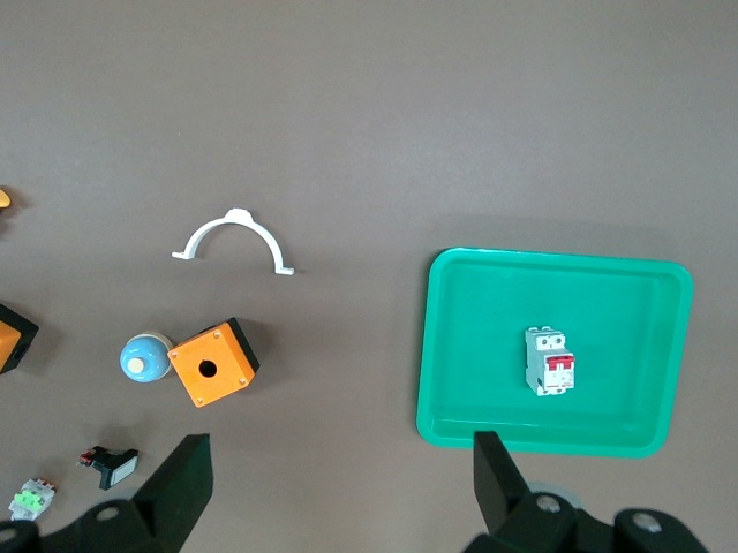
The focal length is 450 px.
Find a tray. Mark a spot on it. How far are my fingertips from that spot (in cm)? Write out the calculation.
Where the fingertips would meet: at (342, 440), depth ≈ 16.4 cm
Tray: at (620, 310), depth ≈ 58.2 cm
Ahead = object depth - fingertip depth = 58.2 - 16.4 = 41.8 cm
Right of the fingertips ≈ 33.8 cm
Down from the fingertips ≈ -1.7 cm
Straight-line distance = √(ahead² + right² + down²) = √(41.8² + 33.8² + (-1.7)²) = 53.8 cm
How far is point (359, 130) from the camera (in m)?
0.549
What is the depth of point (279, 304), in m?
0.583
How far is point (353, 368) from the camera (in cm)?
59.6
